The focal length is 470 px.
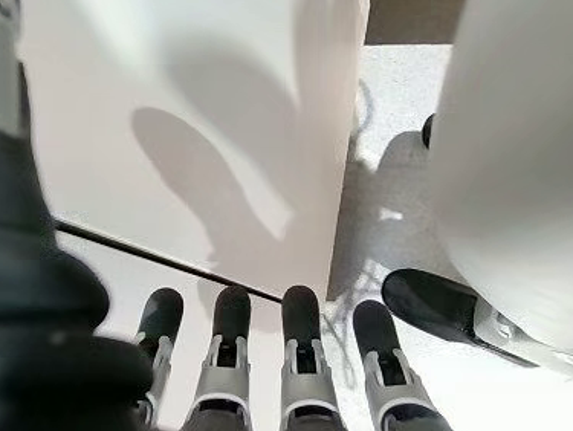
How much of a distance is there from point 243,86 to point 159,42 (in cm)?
8.4

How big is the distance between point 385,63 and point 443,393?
0.408 meters

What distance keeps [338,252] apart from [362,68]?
25.2 cm

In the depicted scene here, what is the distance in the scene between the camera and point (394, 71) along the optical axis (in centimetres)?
64.4

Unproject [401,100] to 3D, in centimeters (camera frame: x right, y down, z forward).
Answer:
(14.6, -14.9, 63.2)

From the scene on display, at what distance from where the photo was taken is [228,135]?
0.802 feet

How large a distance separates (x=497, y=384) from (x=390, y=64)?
0.401 metres

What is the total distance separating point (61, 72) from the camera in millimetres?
132

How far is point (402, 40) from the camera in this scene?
0.645 meters

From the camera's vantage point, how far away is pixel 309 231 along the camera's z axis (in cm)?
43.6

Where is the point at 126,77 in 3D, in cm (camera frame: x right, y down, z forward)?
(-5.4, -4.7, 15.9)

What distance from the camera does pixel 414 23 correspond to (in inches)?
25.57

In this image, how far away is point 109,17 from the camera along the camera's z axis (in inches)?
5.81

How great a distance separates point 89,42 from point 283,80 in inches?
7.50

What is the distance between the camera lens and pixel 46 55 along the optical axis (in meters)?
0.126

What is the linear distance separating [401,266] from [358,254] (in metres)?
0.050

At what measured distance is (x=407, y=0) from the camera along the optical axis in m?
0.660

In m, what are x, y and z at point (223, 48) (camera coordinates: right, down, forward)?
(-0.030, -0.080, 0.227)
